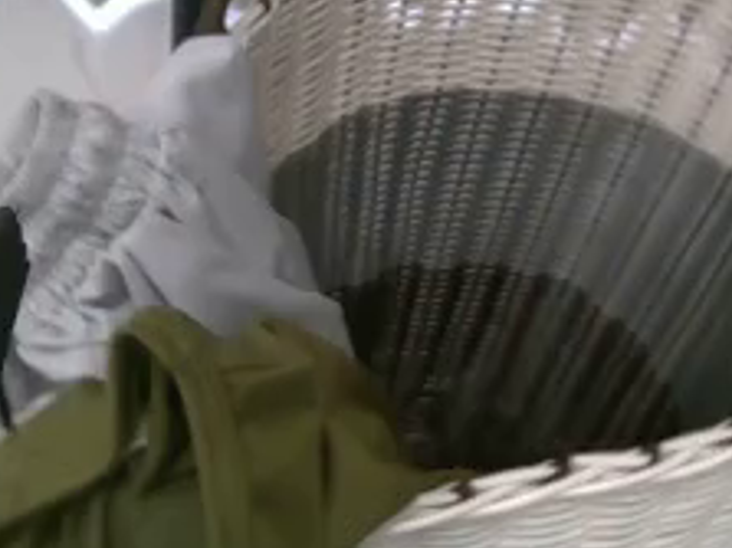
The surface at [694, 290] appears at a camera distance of 759mm.
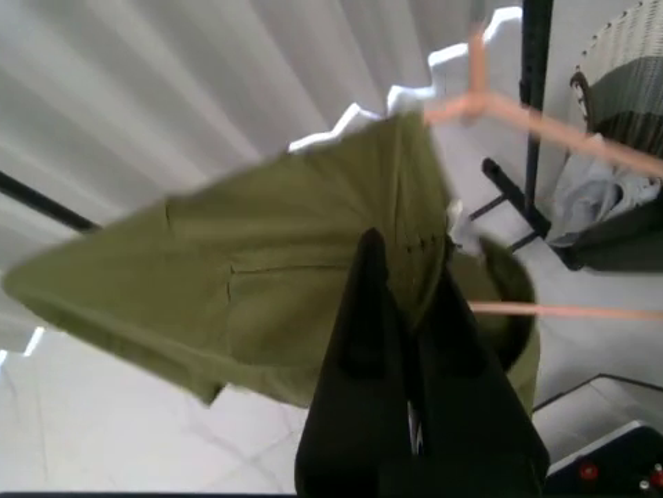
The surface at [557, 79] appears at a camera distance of 1331mm.
